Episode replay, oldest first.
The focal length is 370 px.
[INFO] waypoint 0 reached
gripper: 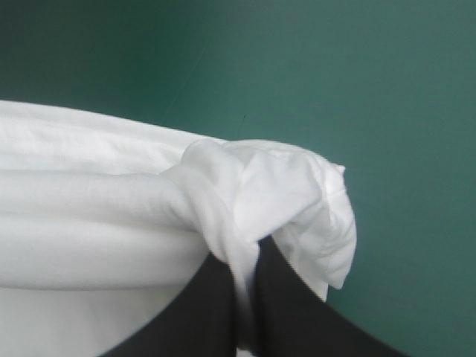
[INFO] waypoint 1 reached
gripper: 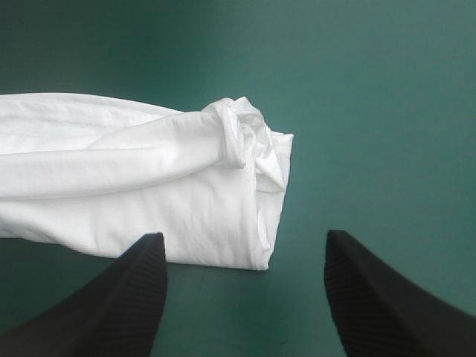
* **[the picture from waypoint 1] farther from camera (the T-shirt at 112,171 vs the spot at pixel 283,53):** spot at pixel 283,53
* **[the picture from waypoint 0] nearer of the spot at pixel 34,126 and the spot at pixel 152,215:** spot at pixel 152,215
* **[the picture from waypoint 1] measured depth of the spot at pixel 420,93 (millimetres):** 364
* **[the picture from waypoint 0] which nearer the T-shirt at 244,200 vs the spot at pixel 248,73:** T-shirt at 244,200
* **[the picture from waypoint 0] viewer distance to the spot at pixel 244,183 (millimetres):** 120
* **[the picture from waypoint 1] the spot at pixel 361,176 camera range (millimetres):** 343
